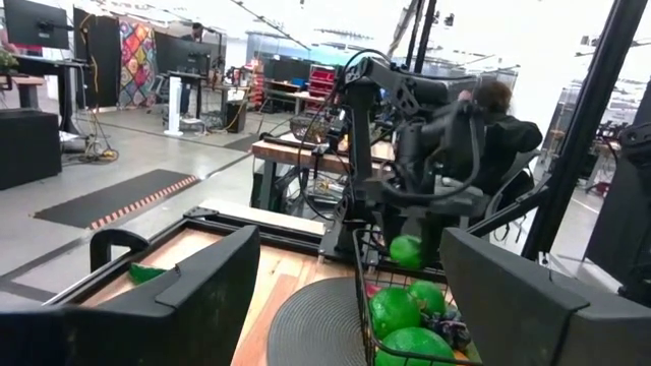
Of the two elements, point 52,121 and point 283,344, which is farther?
point 52,121

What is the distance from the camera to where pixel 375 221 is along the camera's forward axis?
2.182 ft

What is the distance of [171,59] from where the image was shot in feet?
16.992

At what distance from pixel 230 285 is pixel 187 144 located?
17.605 ft

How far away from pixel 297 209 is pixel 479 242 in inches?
102.34

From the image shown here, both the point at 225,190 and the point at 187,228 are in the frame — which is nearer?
the point at 187,228

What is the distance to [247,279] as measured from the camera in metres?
0.092

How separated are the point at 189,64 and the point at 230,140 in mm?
1344

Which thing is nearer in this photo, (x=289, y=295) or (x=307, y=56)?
(x=289, y=295)

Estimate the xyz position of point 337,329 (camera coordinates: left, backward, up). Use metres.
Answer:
(-0.014, -0.501, -0.220)

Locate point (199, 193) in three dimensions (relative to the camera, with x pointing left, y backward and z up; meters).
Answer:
(1.260, -3.241, -0.077)

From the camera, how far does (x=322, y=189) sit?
2.882 meters

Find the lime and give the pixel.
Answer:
[407, 250]

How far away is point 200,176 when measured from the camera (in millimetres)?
3710

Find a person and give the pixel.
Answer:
(498,113)

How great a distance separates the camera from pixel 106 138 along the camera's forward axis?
436.1cm

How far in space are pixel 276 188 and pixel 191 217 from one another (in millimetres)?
1366

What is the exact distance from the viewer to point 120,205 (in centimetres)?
271.4

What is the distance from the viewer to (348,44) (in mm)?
5153
